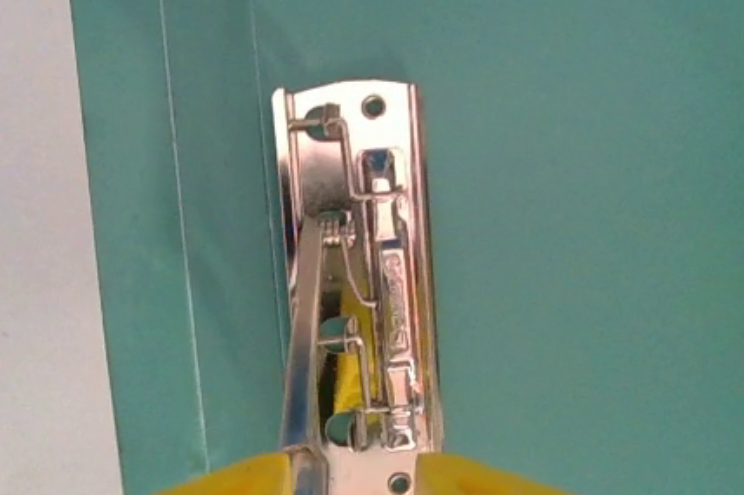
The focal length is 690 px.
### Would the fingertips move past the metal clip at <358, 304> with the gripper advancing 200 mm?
yes

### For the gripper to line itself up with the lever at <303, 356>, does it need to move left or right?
left

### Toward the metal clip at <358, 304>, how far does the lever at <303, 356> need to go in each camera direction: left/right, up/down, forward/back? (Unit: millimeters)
right by 12 mm, then up by 11 mm, then forward by 3 mm

